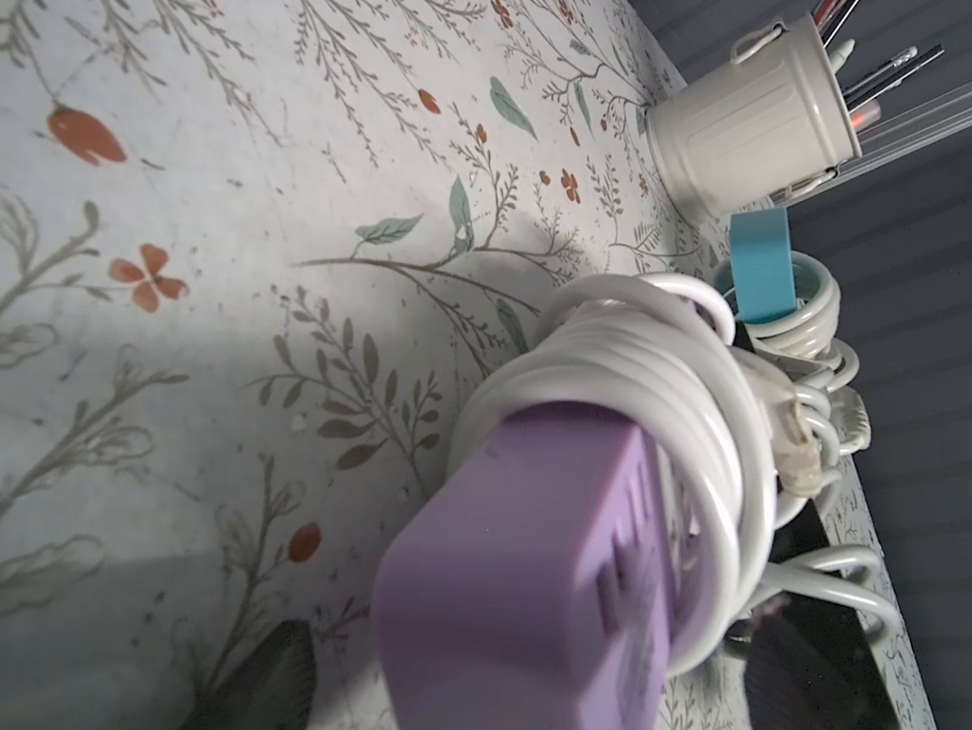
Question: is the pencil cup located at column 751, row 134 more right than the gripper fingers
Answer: Yes.

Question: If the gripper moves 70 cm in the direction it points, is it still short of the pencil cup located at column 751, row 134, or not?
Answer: No.

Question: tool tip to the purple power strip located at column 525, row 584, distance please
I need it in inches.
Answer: 1 in.

